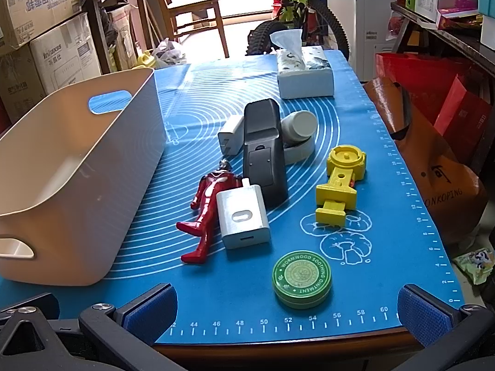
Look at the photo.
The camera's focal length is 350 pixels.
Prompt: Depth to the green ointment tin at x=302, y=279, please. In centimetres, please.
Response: 27.9 centimetres

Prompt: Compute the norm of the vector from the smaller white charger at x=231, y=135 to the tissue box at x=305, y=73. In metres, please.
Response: 0.190 metres

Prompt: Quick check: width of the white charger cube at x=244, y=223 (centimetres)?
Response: 4.5 centimetres

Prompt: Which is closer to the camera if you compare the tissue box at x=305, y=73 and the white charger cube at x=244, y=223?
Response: the white charger cube

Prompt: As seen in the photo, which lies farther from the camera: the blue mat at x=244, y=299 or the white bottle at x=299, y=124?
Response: the white bottle

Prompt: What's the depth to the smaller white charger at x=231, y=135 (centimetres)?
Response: 43.4 centimetres

